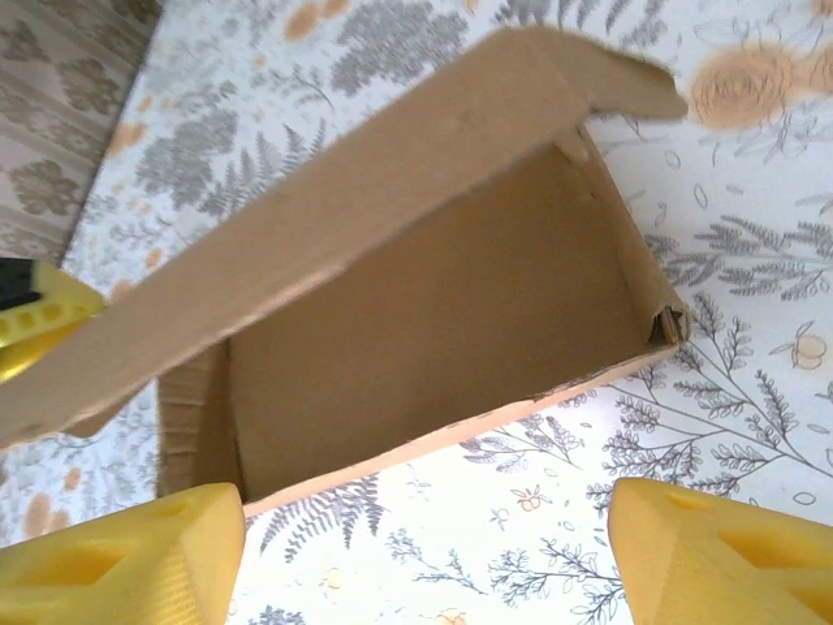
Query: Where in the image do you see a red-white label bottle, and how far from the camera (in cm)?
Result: No red-white label bottle in view
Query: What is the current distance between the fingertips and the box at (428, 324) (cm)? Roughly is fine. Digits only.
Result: 19
